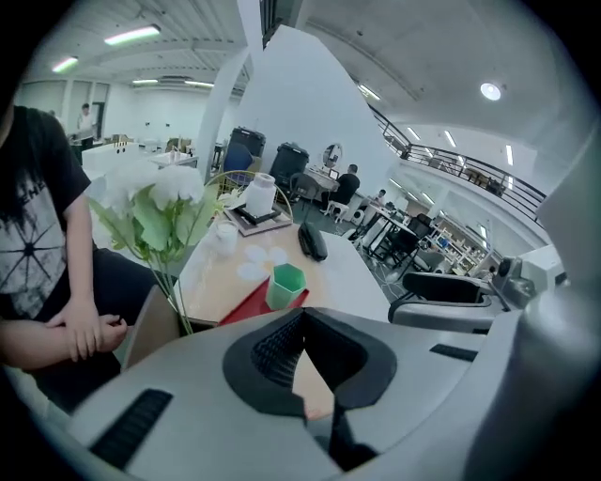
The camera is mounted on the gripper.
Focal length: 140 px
more remote of point <204, 156> and point <215, 237>: Point <204, 156>
more remote of point <192, 178> and point <293, 358>: Point <192, 178>
more remote of point <404, 269> and point <301, 272>: Point <404, 269>
point <339, 137>–point <192, 178> distance: 137.1 inches
d(point <404, 269>, point <215, 237>): 121.4 inches
camera-to-point <339, 137> distance: 105.3 inches
